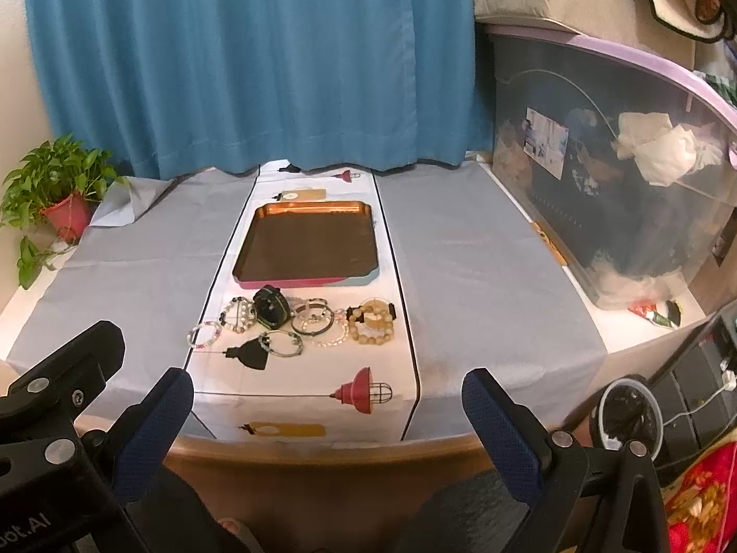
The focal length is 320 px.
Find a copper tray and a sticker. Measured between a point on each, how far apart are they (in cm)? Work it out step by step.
Copper tray: pixel (294, 244), depth ≈ 62.8 cm
Sticker: pixel (545, 138), depth ≈ 50.4 cm
Gap in the image plane ≈ 56.4 cm
Depth gap = 62.8 - 50.4 = 12.4 cm
Distance = sqrt(gap in the image plane^2 + depth gap^2) = sqrt(56.4^2 + 12.4^2) = 57.7 cm
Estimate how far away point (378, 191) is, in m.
0.767
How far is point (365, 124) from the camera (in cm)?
74.6
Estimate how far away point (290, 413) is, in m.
0.406
